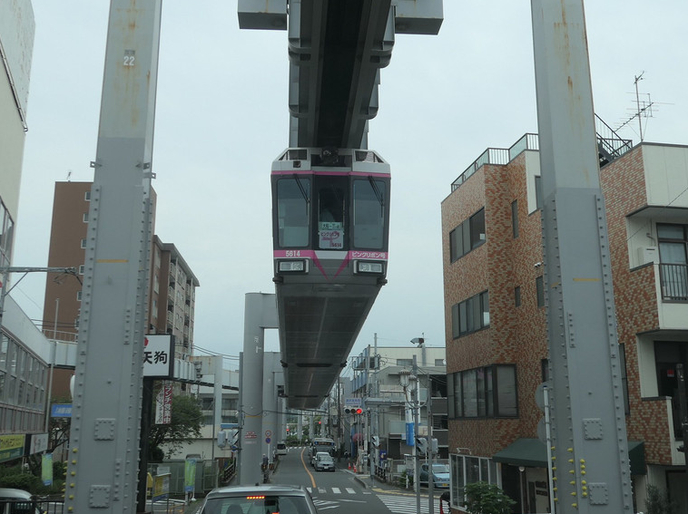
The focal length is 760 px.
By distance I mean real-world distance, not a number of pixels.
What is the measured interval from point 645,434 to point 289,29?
14.8 m

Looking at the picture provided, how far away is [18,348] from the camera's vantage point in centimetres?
2489

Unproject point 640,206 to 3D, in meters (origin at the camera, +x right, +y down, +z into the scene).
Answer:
(7.87, -1.36, 20.15)

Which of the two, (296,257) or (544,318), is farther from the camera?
(544,318)

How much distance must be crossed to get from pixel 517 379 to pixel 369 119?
49.4 ft

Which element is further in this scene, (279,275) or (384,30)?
(279,275)

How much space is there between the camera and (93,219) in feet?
36.5

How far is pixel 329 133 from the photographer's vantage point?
1509cm

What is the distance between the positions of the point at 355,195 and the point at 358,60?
6.03 meters

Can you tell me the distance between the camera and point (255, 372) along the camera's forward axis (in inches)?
1484

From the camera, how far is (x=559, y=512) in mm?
11263

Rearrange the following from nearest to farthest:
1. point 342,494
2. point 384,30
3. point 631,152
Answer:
point 384,30 → point 631,152 → point 342,494

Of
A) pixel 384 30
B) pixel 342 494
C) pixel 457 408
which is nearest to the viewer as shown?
pixel 384 30

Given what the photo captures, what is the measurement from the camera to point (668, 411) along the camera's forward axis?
741 inches

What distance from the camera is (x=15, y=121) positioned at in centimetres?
3912

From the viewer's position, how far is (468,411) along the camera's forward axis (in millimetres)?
28959

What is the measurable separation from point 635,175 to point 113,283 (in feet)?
49.3

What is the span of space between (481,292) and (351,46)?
731 inches

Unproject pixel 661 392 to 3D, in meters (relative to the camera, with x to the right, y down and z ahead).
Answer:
(8.30, 3.55, 20.02)

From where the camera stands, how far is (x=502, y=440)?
82.9 ft

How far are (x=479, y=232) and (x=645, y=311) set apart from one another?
362 inches

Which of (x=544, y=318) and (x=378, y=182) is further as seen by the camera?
(x=544, y=318)

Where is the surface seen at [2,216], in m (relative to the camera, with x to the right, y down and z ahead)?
(-17.17, -2.06, 37.85)
